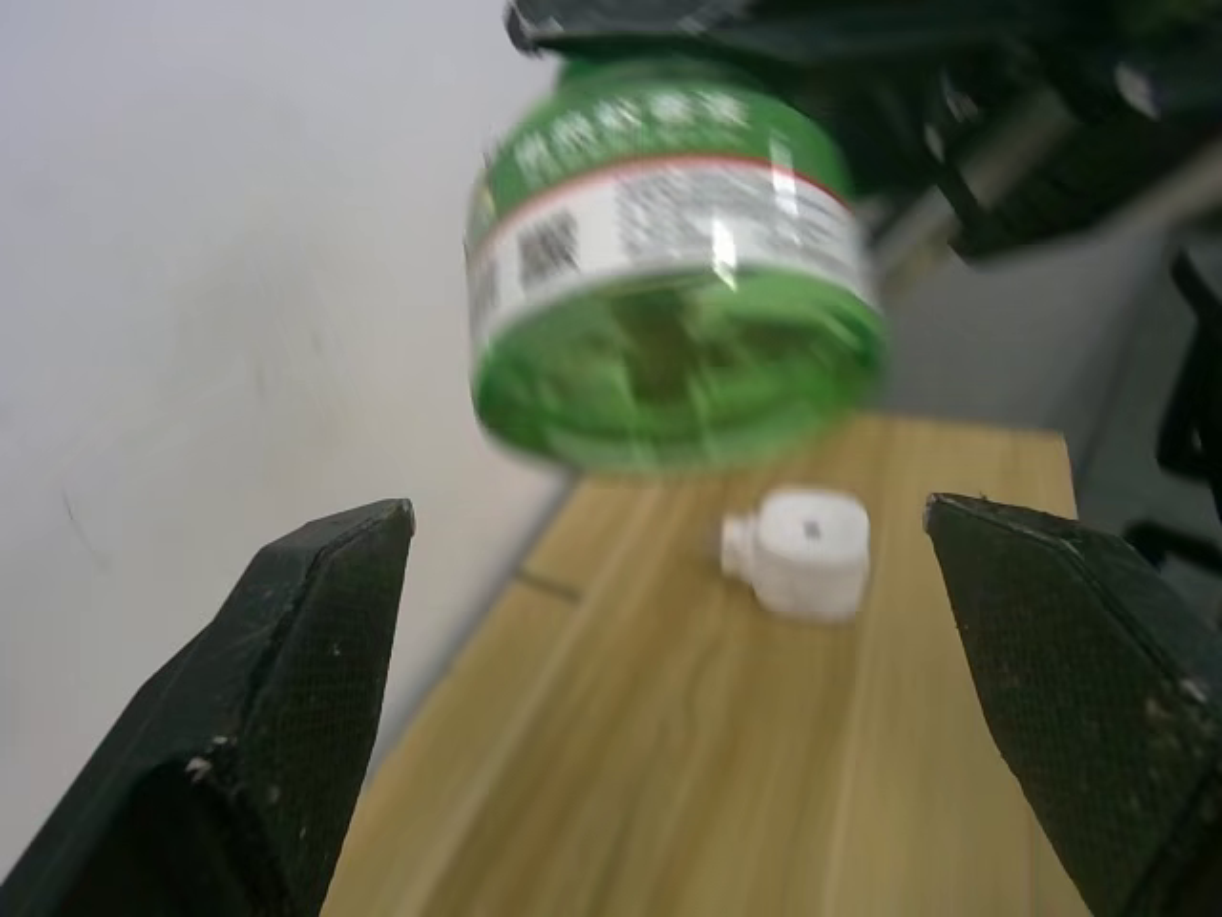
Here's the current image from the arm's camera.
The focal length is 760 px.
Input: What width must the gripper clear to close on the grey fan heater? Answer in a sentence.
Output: I don't see any grey fan heater in this image.
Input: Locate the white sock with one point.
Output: I can't tell, because I don't see any white sock.
